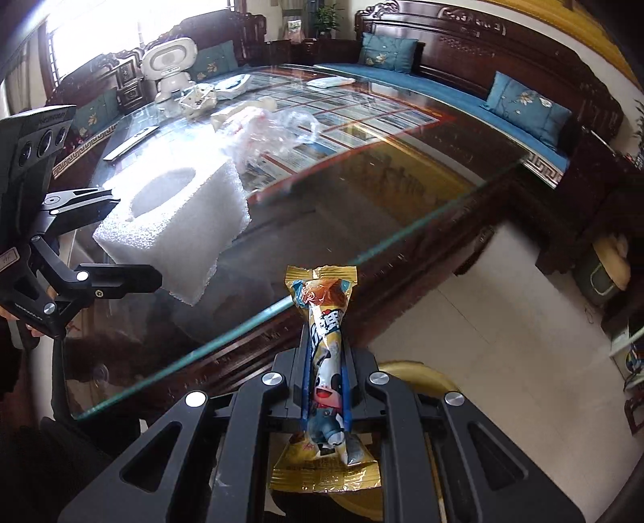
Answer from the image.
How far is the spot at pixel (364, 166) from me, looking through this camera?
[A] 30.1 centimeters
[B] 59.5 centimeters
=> [A] 30.1 centimeters
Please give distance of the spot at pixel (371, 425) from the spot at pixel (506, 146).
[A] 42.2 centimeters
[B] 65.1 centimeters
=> [B] 65.1 centimeters
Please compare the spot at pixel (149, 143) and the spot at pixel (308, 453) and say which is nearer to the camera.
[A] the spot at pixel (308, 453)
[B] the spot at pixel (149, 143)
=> [A] the spot at pixel (308, 453)
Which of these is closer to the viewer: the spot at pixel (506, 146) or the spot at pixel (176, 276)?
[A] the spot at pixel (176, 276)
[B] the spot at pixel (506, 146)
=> [A] the spot at pixel (176, 276)
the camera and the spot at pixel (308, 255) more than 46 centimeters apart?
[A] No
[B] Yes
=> [A] No
